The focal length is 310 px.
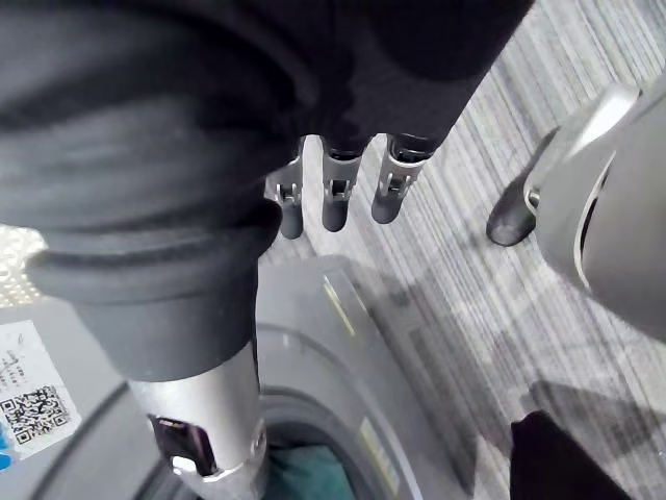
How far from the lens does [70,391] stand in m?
0.158

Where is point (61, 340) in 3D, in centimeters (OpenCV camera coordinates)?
(-13.6, 4.0, 16.6)

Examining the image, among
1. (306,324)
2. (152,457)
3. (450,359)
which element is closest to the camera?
(152,457)

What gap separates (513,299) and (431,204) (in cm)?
20.8

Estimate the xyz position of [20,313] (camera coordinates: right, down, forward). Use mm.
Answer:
(-157, 26, 165)

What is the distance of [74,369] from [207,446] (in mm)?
143

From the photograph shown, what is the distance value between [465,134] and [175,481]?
0.568 m

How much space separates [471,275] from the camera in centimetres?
54.4

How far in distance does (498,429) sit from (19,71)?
27.89 inches

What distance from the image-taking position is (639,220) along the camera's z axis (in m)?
0.191

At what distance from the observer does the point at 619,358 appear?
1.594 ft

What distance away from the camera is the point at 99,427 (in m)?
0.162

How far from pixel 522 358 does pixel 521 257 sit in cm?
17.2

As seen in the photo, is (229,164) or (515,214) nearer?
(229,164)

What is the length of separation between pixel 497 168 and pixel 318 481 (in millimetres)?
501

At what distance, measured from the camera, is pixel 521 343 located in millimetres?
532

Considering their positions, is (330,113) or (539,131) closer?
(330,113)

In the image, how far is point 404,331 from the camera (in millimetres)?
599

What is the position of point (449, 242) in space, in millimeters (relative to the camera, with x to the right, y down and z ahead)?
(220, -37, 550)

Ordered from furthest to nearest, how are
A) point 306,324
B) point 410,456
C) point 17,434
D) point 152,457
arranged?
point 410,456 → point 306,324 → point 152,457 → point 17,434

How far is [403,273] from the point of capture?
1.919 ft

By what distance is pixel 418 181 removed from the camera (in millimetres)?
551

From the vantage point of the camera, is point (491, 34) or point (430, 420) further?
point (430, 420)
